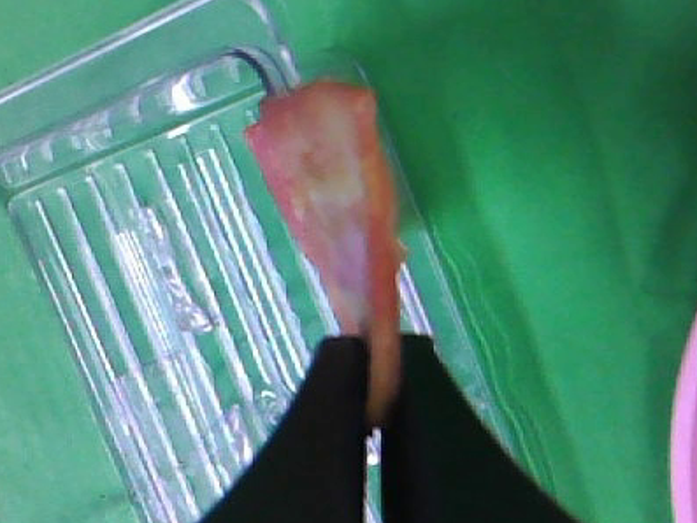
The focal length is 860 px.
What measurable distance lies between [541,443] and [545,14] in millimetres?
99

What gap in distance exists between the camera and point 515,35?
181mm

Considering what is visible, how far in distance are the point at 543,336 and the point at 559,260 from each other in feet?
0.062

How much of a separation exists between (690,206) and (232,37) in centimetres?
11.2

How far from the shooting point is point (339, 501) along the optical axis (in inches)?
3.19

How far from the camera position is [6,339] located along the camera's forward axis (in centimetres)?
27.3

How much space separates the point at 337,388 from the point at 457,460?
20 mm

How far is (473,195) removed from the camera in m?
0.196

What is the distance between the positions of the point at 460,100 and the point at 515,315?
0.167 feet

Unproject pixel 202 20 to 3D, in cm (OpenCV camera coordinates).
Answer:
(-3.6, -6.0, 21.0)

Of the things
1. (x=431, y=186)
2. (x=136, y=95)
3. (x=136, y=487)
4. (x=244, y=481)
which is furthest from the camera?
(x=136, y=487)

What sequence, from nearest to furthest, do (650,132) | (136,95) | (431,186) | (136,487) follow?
(650,132) < (431,186) < (136,95) < (136,487)

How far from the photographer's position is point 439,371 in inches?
4.21

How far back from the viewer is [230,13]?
0.207 meters

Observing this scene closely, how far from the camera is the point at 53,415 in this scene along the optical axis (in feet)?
0.898

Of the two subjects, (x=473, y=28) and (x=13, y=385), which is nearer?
(x=473, y=28)

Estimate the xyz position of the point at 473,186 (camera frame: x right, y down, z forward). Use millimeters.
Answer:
(28, -17, 196)

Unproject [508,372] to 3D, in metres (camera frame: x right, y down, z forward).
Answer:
(0.038, 0.026, 0.207)

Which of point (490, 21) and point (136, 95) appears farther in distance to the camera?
point (136, 95)

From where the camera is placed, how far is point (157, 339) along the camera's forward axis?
24.8cm

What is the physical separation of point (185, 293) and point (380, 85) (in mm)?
83

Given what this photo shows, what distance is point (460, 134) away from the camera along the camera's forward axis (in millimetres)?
193

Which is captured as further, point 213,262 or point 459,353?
point 213,262
